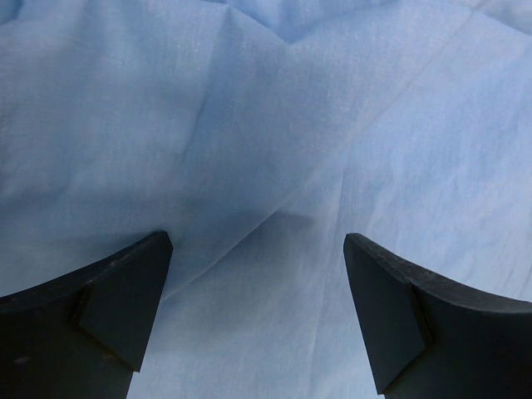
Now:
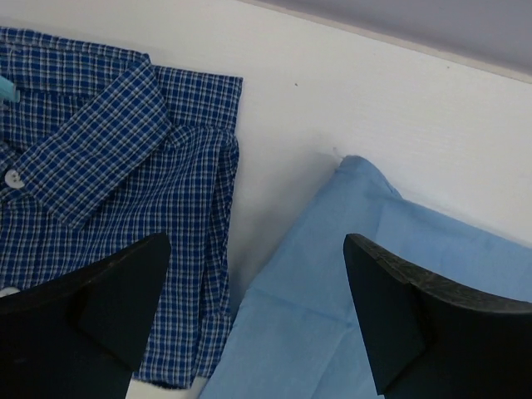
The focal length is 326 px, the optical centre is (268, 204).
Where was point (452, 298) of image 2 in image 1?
on the gripper
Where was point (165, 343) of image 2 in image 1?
out of view
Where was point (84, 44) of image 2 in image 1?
out of view
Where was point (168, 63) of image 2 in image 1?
out of view
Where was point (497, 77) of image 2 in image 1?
out of view
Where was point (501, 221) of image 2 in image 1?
out of view
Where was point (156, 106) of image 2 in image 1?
out of view
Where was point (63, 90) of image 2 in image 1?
out of view
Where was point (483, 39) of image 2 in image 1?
out of view
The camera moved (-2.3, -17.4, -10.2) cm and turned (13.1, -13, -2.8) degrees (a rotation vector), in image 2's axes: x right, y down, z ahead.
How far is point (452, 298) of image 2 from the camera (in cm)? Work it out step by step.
In image 1: it moves with the camera, so can't triangulate
Depth ≈ 7.3 cm
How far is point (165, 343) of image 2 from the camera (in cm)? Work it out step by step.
In image 1: out of view, so can't triangulate
Depth ≈ 21.1 cm
